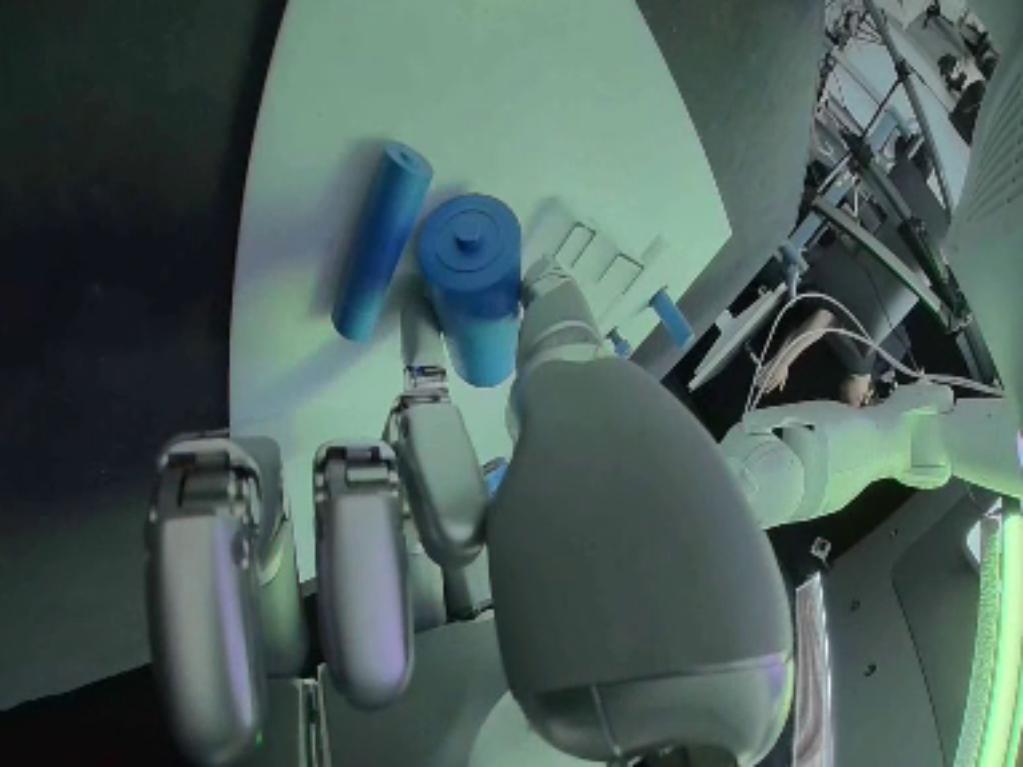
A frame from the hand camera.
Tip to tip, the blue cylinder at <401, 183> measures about 2.0 inches.
